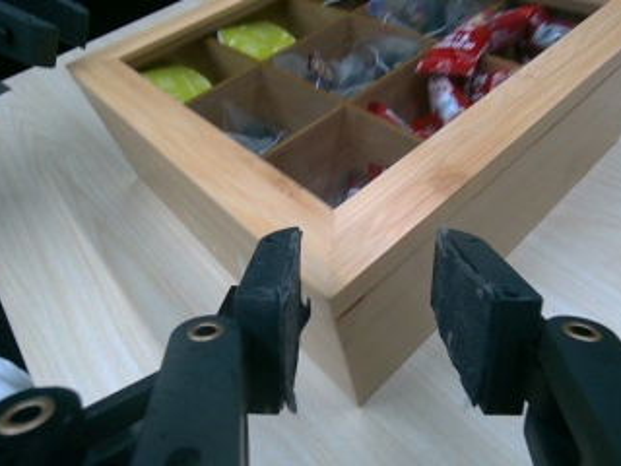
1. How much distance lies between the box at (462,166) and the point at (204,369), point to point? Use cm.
11.0 cm
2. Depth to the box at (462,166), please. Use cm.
13.9 cm
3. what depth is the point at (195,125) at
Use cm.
18.0 cm
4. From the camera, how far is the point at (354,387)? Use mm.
161 mm
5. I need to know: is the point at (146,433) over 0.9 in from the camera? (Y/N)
Y
